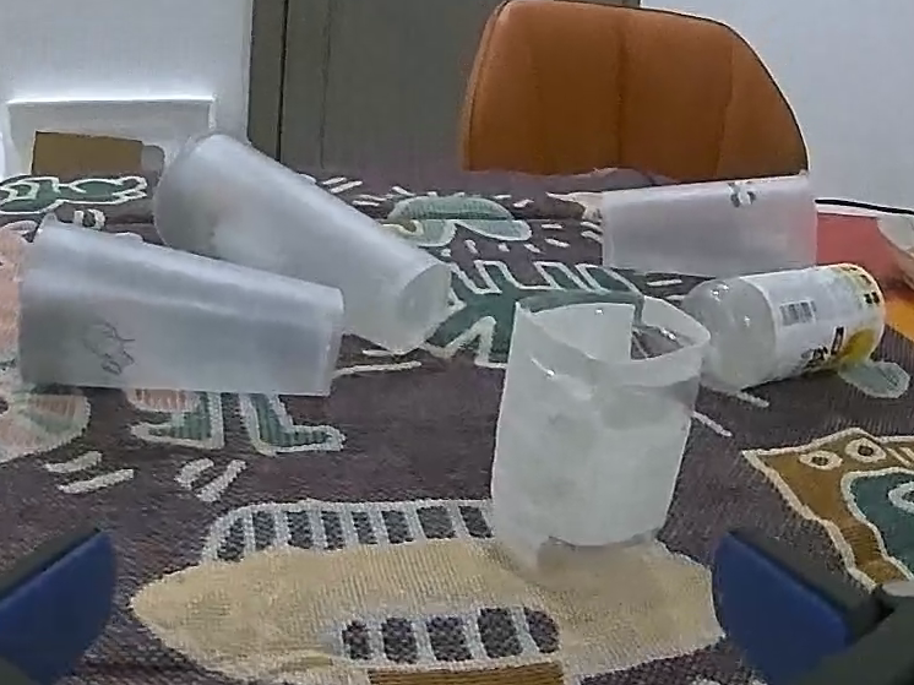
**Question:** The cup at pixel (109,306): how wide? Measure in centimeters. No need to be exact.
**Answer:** 6 cm

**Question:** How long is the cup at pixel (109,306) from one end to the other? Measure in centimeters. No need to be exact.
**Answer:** 15 cm

